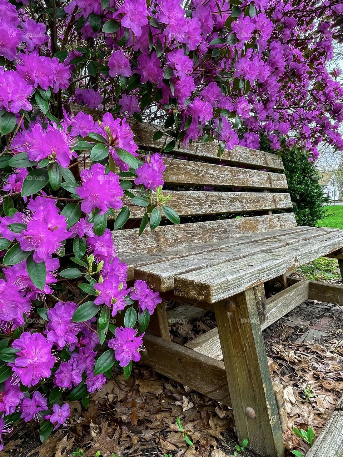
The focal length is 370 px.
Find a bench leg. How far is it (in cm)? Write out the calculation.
Pixel: (160, 322)
Edge pixels: (158, 304), (161, 337)
Size in pixels = sqrt((161 - 158)**2 + (337 - 304)**2) = 33 px
Actual size ~ 9.3 cm
Depth = focal length * actual size / size in pixels = 370 * 9.3 / 33 = 104.3 cm
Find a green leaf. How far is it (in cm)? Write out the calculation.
Pixel: (36, 272)
Edge pixels: (29, 255), (43, 288)
Size in pixels = sqrt((43 - 29)**2 + (288 - 255)**2) = 36 px
Actual size ~ 5.5 cm
Depth = focal length * actual size / size in pixels = 370 * 5.5 / 36 = 56.5 cm
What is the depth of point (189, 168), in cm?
125.5
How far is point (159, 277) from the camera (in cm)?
74.9
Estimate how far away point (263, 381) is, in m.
0.76
